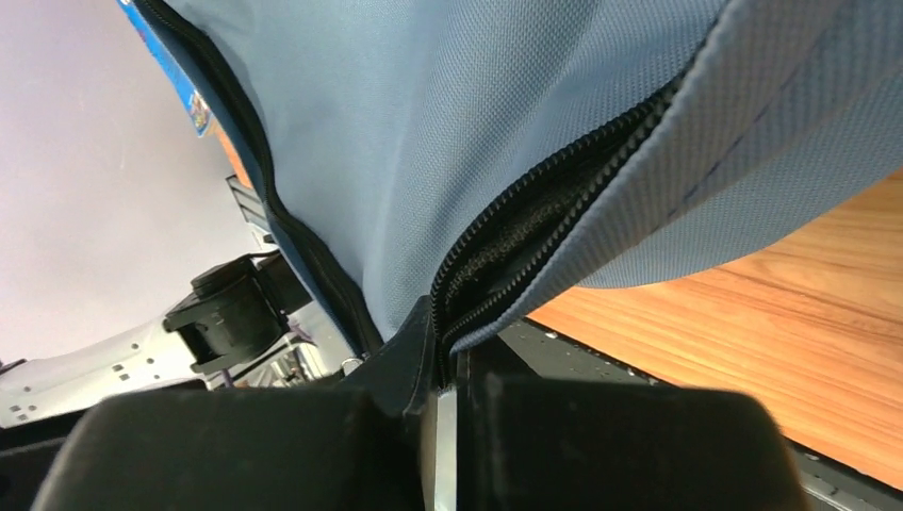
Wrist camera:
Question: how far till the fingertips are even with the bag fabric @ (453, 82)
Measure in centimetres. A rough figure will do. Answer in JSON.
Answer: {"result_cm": 5}

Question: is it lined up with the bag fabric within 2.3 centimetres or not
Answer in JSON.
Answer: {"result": false}

